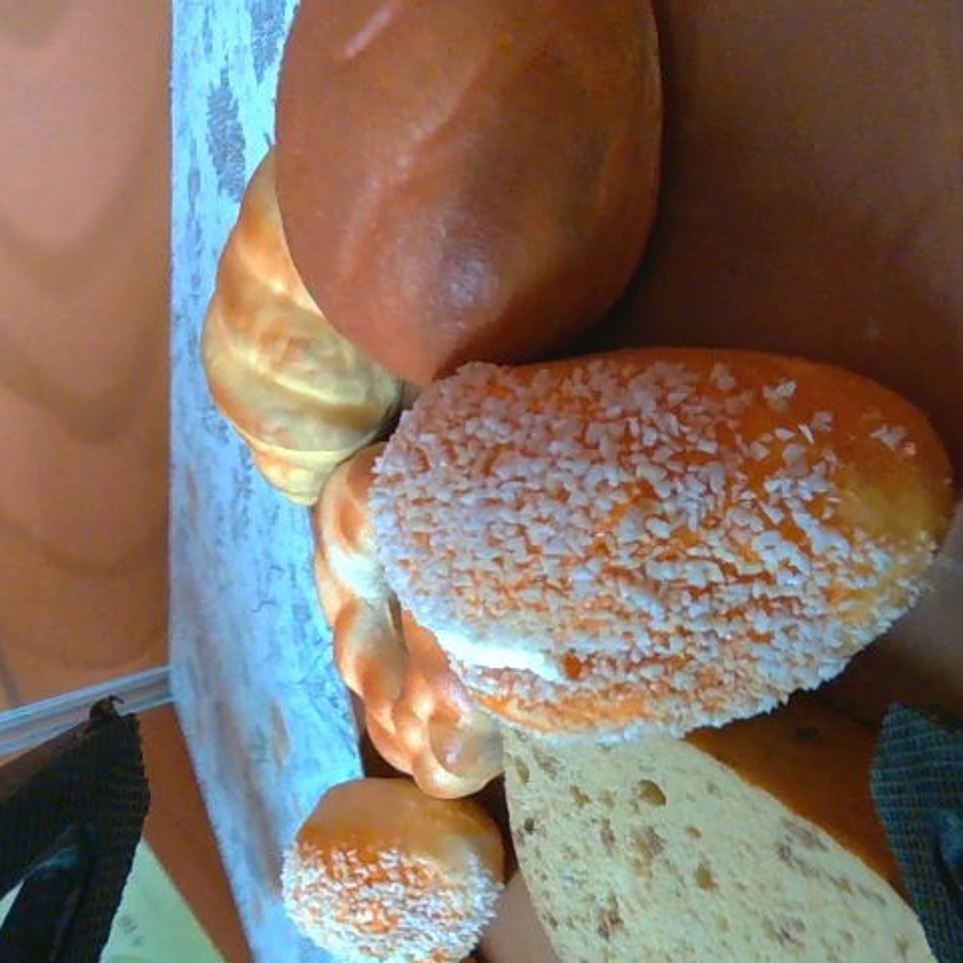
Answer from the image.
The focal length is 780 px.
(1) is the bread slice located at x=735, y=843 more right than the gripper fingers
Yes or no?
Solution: yes
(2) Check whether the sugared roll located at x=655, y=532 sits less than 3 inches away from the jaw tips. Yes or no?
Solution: yes
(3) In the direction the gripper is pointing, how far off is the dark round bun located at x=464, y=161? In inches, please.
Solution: about 2.1 inches
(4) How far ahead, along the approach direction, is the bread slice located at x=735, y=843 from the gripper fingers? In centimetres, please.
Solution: about 1.0 centimetres
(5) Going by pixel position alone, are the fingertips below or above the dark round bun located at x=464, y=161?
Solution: below
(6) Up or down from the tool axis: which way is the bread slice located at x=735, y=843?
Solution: down
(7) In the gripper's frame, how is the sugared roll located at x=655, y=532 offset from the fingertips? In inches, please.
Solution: 0.7 inches right, 1.0 inches up and 0.4 inches forward
